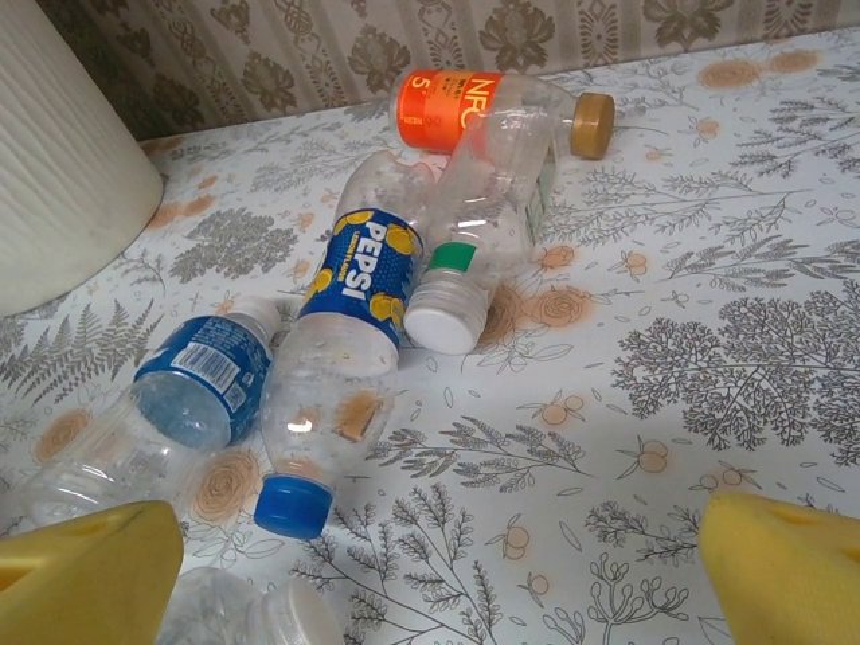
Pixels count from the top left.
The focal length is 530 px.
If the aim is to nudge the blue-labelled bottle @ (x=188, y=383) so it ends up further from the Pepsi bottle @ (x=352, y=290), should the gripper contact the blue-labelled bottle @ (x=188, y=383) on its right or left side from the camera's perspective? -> right
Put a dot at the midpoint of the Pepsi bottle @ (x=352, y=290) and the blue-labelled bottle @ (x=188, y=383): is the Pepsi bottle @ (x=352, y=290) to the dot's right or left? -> right
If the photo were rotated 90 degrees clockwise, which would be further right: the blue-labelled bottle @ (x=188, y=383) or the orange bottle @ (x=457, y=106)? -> the orange bottle
